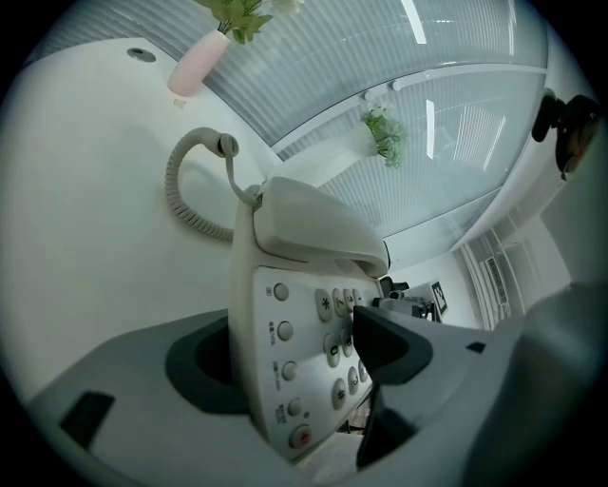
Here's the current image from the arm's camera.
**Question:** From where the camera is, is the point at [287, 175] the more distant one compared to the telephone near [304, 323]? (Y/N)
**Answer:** Y.

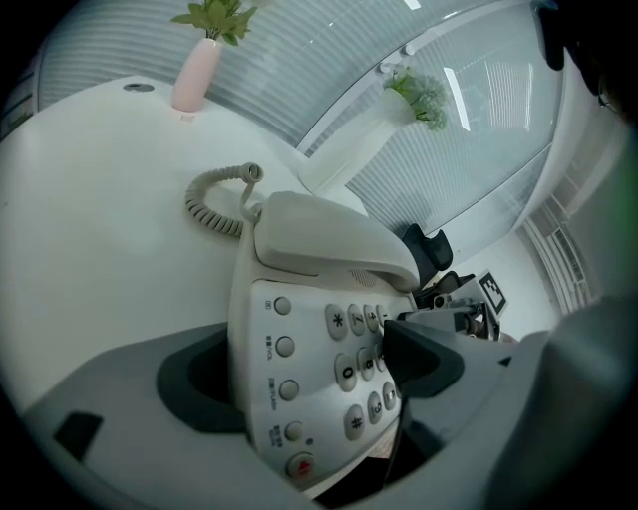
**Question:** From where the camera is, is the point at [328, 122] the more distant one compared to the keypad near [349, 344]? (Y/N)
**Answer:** Y.

